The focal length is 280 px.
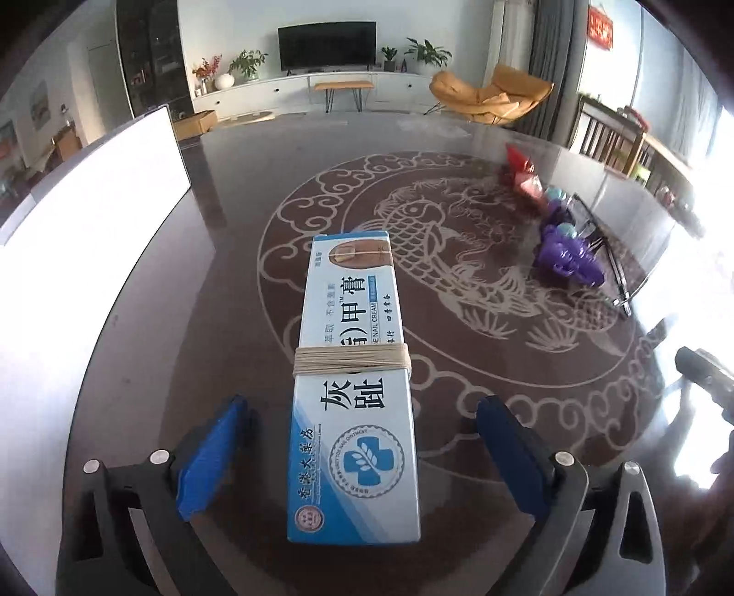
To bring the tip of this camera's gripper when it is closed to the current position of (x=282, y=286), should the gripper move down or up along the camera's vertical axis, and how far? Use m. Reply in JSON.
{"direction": "up", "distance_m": 0.053}

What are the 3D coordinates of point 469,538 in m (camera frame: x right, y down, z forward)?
(0.045, 0.090, 0.082)

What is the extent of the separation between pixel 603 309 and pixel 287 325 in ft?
0.710

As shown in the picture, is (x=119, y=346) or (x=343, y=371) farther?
(x=119, y=346)

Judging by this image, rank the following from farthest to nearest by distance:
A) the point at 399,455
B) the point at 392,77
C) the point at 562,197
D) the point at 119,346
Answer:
the point at 392,77 > the point at 562,197 > the point at 119,346 > the point at 399,455

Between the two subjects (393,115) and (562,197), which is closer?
(562,197)

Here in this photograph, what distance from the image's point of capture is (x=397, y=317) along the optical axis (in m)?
0.110

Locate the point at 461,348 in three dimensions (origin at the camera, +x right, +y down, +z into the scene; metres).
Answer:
(0.051, 0.016, 0.135)

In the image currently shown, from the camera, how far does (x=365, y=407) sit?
90 millimetres

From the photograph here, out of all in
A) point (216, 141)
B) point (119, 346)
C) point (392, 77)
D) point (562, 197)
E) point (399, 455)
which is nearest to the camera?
point (399, 455)

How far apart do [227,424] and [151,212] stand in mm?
210

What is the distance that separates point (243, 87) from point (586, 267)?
2.950 metres

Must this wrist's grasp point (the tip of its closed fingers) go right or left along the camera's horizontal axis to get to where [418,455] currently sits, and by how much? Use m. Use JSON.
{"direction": "right", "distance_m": 0.024}

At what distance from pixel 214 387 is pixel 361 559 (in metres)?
0.102

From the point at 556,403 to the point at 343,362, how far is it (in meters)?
0.111

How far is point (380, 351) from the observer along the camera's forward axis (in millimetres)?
101

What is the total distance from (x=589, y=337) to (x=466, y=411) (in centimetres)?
10.7

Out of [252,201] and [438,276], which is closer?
[438,276]

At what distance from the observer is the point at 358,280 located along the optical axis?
12.2 centimetres

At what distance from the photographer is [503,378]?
12.5 centimetres

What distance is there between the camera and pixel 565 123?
1461 mm

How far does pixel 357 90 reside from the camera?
74.61 inches

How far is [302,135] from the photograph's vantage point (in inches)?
12.25

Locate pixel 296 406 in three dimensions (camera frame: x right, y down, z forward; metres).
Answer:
(-0.021, 0.030, 0.091)

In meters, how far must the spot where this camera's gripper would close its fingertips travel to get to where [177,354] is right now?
0.100

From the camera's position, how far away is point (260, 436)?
10.9cm

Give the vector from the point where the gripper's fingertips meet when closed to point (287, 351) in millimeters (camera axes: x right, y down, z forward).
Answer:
(-35, -18, 3)
